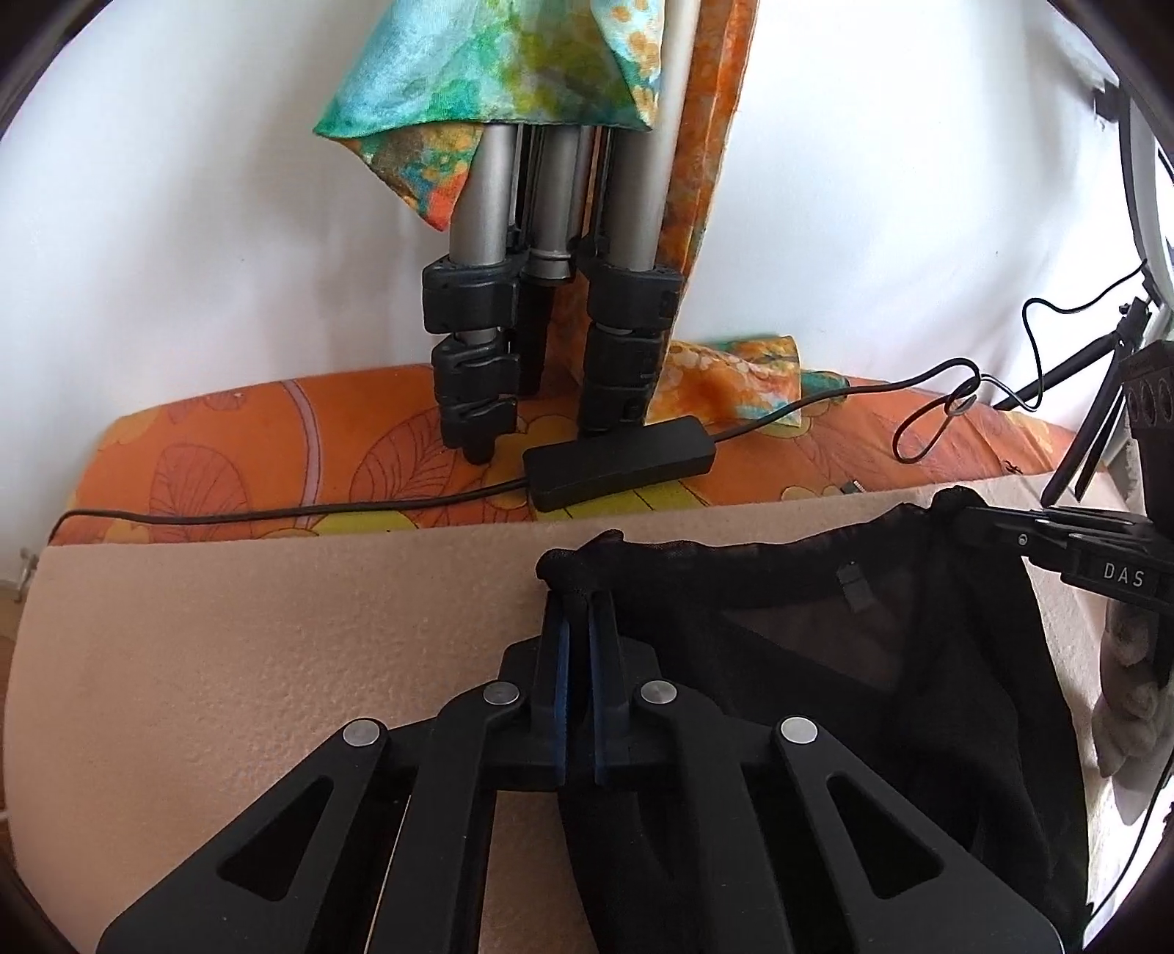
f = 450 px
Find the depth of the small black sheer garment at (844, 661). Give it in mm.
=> In camera coordinates, the small black sheer garment at (844, 661) has a depth of 116 mm.
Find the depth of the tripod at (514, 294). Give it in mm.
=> In camera coordinates, the tripod at (514, 294) has a depth of 120 mm.
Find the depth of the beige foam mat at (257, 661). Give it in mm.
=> In camera coordinates, the beige foam mat at (257, 661) has a depth of 105 mm.
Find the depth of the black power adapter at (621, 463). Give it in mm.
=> In camera coordinates, the black power adapter at (621, 463) has a depth of 159 mm.
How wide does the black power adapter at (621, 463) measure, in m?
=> The width of the black power adapter at (621, 463) is 0.022 m.
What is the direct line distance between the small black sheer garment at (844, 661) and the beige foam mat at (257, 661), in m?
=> The small black sheer garment at (844, 661) and the beige foam mat at (257, 661) are 0.185 m apart.
